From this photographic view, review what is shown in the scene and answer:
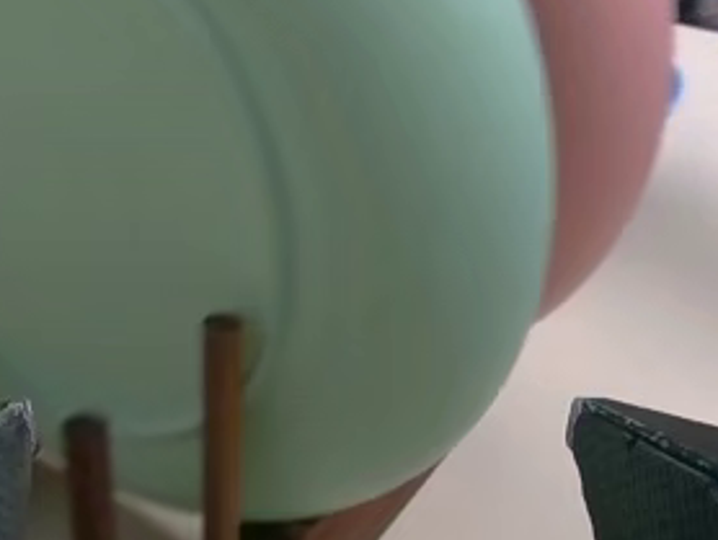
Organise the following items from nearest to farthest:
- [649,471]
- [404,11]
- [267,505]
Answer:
[649,471] < [404,11] < [267,505]

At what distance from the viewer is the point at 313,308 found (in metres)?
0.189

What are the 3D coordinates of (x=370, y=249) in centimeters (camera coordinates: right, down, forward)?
(0.2, -0.3, 17.8)

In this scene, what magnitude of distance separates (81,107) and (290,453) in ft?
0.268

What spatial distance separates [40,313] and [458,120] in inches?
4.42

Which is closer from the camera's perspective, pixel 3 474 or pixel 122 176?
pixel 3 474

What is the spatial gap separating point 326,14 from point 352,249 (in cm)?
4.0

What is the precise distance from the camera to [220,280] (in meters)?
0.195

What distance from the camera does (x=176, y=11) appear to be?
17.0cm

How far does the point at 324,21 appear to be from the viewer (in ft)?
0.529

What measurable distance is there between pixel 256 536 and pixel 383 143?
12.3 cm

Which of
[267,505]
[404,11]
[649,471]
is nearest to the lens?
[649,471]

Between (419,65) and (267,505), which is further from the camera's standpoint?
(267,505)

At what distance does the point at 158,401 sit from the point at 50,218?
46 mm

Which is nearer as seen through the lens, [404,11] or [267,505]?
[404,11]

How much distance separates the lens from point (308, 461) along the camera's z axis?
214 mm

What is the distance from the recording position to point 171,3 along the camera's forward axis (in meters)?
0.169

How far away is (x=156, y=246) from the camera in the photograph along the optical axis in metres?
0.200

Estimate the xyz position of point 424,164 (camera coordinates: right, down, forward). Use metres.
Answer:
(0.010, -0.017, 0.169)

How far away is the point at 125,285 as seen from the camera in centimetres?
20.9

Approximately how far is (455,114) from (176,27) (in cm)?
4.8

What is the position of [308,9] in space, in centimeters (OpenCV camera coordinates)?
(-0.8, -4.0, 16.1)

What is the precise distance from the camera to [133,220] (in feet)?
0.655
